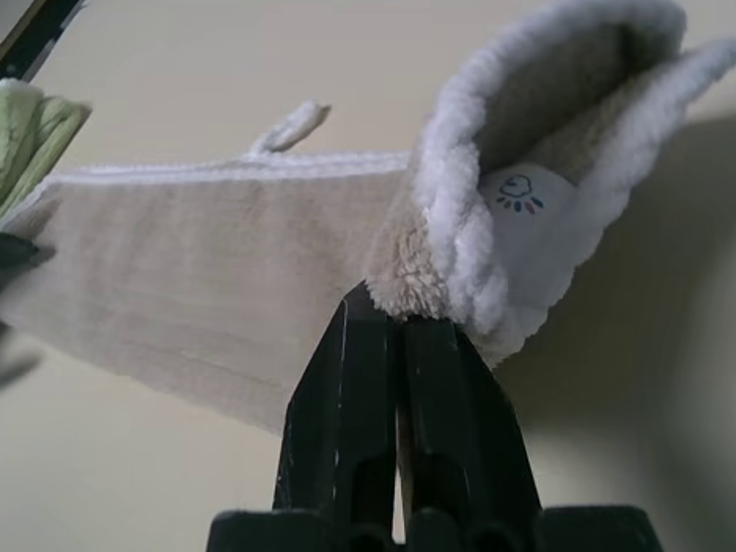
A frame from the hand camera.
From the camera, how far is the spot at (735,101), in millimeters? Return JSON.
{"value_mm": 182}
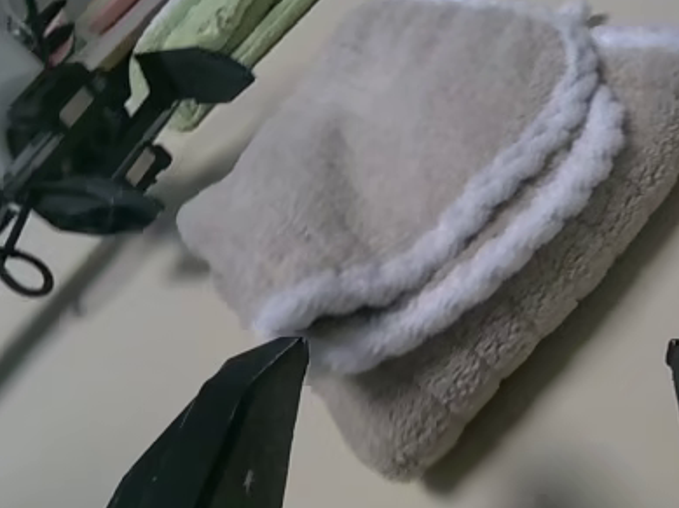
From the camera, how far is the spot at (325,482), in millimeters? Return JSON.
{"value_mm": 179}
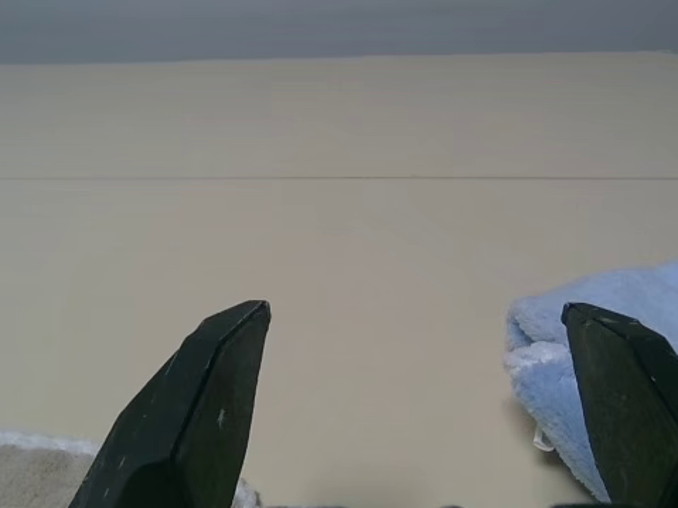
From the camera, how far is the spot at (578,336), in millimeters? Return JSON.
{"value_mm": 113}
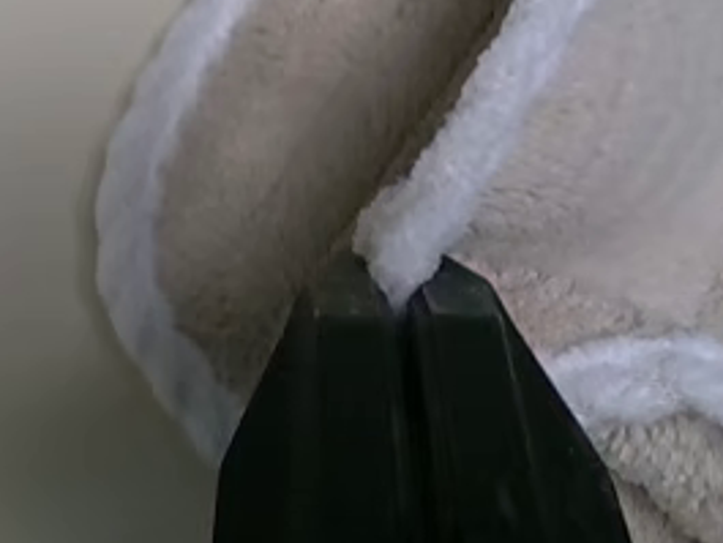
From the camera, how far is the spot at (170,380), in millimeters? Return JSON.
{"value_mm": 175}
